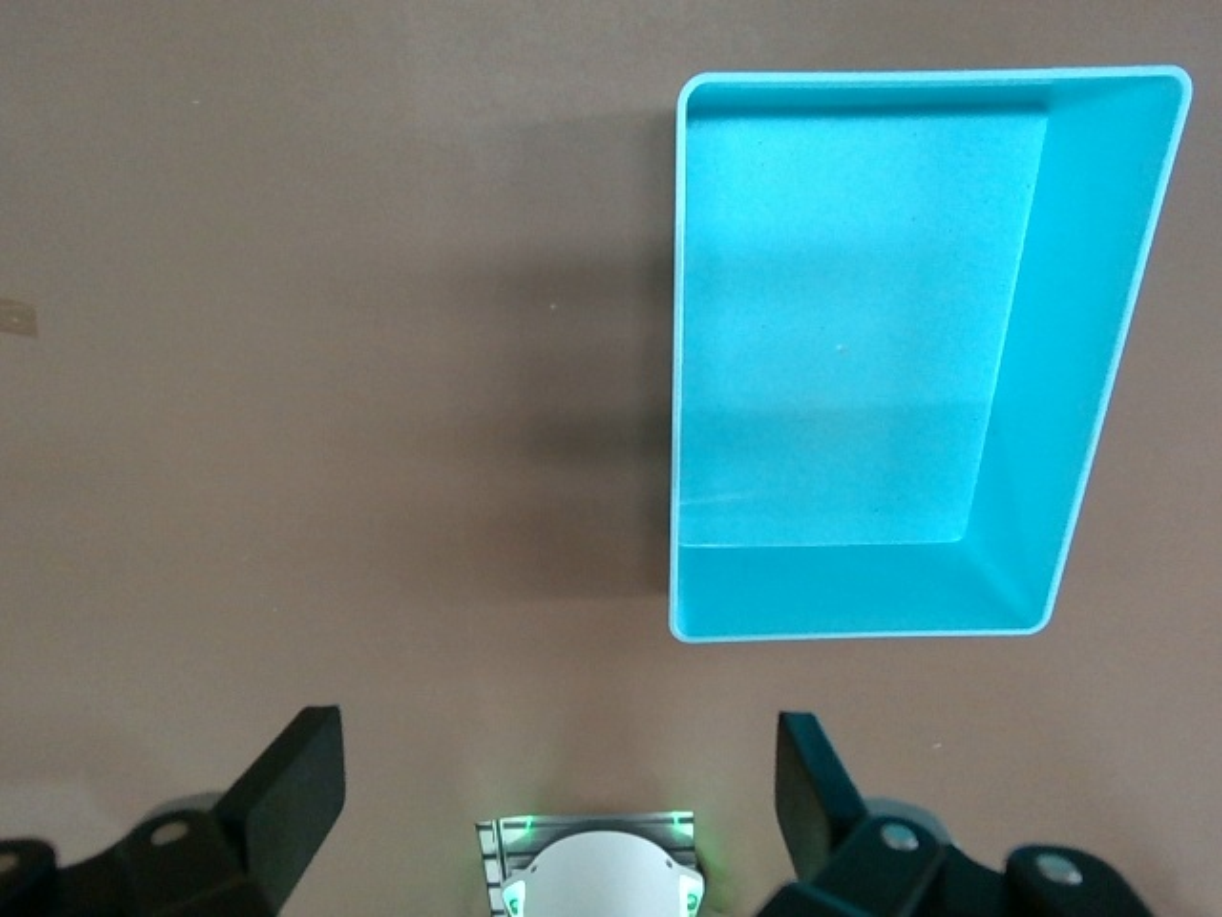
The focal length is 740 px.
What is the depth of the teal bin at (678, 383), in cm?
41.7
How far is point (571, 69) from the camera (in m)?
0.422
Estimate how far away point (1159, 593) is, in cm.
57.4
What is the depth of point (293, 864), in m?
0.127
